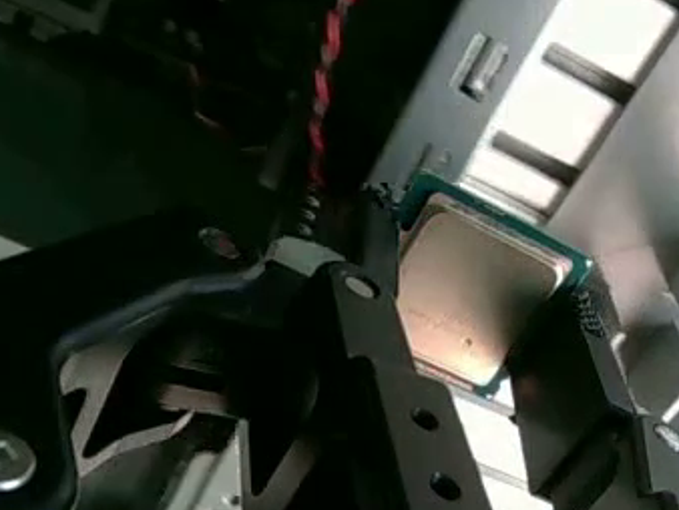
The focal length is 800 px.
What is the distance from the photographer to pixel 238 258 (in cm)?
10.8

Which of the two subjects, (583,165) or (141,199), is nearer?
(141,199)

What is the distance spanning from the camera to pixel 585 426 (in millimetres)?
127

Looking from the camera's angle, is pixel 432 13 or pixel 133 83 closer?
pixel 432 13

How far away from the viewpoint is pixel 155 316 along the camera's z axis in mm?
95

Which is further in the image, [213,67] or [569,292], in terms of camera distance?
[213,67]

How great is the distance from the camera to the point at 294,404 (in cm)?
10.7

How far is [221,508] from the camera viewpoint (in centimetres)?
20.1

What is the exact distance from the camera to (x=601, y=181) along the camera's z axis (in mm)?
326

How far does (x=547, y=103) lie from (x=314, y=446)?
0.25 metres

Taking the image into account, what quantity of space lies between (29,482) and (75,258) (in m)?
0.04

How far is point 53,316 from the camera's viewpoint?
85 mm

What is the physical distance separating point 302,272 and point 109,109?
0.560ft

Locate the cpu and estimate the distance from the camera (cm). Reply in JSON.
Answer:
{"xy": [477, 286], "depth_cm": 14.9}

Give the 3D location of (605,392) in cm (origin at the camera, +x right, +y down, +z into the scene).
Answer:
(4.4, 2.3, 12.6)

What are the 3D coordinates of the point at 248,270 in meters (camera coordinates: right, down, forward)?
(-0.012, 0.002, 0.107)

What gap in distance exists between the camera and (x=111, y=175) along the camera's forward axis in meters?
0.23

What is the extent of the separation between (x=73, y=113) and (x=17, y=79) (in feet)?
0.07
